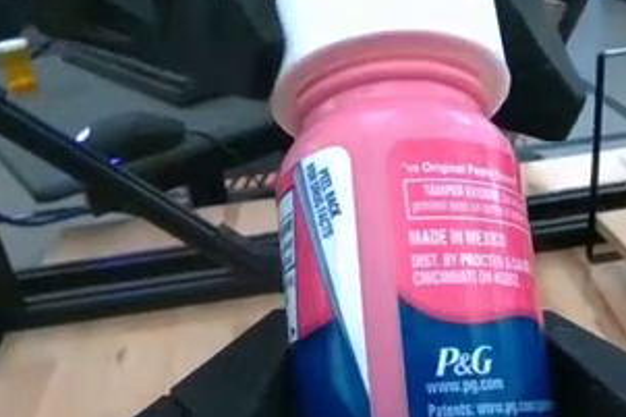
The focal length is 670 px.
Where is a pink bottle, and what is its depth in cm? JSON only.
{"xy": [425, 403], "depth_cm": 7.9}
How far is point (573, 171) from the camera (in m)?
0.72
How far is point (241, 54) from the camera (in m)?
0.11
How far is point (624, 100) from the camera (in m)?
3.12
